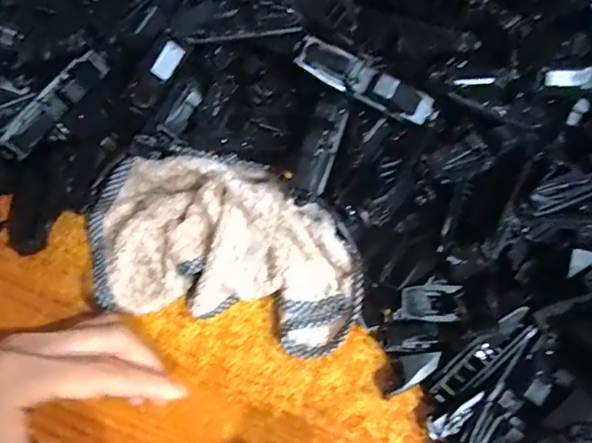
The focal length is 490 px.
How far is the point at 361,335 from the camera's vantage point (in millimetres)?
287

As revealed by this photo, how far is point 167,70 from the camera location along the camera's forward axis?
0.283 metres

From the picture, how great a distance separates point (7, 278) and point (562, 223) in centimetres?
31.2

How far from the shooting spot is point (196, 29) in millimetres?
267

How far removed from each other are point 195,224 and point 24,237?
4.18 inches

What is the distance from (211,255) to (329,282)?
0.234ft

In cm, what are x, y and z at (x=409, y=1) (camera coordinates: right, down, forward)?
(6.1, -11.9, 26.2)

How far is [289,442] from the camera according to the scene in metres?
0.259

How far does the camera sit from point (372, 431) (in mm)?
264

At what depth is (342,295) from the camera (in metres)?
0.282

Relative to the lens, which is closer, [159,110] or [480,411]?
[480,411]

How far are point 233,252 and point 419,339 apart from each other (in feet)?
0.374

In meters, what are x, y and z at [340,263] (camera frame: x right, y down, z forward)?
(0.026, 0.025, 0.288)

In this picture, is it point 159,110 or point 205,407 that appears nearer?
point 205,407

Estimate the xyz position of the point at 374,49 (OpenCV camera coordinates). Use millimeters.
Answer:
(44, -96, 272)

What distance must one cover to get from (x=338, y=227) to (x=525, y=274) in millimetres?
104

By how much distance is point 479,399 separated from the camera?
0.833ft

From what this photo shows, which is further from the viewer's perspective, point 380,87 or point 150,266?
point 150,266

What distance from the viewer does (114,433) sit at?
25.5 centimetres

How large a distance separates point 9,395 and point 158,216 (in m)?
0.122

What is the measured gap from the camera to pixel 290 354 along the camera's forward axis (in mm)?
274
